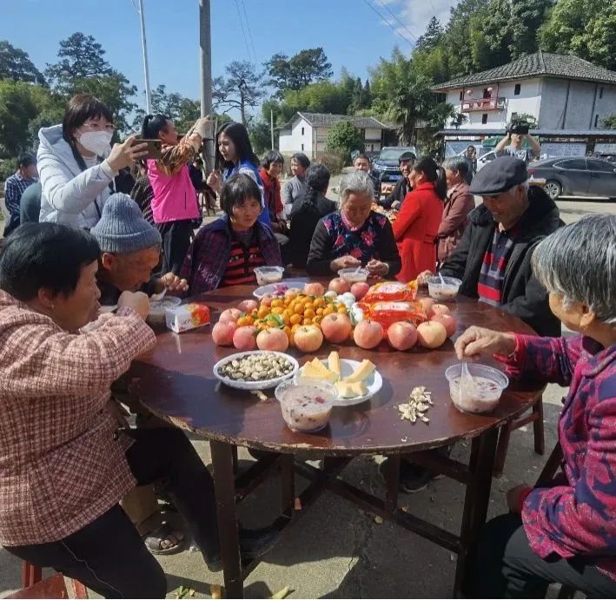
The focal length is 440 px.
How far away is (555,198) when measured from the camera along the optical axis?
52.7ft

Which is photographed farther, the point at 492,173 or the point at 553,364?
the point at 492,173

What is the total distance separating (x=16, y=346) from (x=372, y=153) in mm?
41026

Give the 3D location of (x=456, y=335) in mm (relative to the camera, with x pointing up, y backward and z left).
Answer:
(-171, -2094, -712)

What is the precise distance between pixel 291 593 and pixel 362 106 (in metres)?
68.4

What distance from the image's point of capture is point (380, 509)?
2170 mm

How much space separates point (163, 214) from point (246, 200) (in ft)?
4.96

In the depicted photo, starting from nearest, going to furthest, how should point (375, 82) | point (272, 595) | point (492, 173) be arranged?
point (272, 595)
point (492, 173)
point (375, 82)

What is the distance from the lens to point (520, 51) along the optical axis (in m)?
43.8

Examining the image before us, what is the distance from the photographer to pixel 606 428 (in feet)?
3.87

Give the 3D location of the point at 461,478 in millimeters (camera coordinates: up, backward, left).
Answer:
(-803, -1969, -693)

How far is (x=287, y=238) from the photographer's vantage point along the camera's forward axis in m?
4.78

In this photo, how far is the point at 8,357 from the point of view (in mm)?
1225

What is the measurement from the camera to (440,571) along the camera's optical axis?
2133 mm

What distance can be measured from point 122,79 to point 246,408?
69.9 metres

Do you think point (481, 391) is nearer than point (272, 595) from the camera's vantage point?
Yes

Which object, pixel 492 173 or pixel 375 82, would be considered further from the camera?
pixel 375 82

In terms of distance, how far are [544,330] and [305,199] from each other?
2.61 m

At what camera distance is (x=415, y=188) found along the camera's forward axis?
4691 millimetres

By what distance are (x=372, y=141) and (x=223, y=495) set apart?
47.5 m

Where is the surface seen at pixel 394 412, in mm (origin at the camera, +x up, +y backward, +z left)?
(-383, -1491, -297)

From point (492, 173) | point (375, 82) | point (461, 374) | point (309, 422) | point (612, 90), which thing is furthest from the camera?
point (375, 82)

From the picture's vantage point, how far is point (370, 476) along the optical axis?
2.83m
